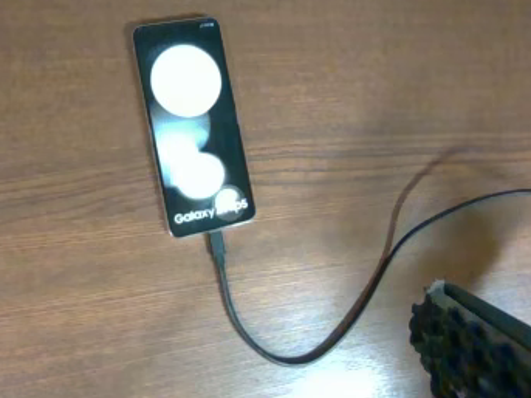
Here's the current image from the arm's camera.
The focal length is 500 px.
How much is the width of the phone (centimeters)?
~7.0 cm
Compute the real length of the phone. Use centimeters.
~16.5 cm
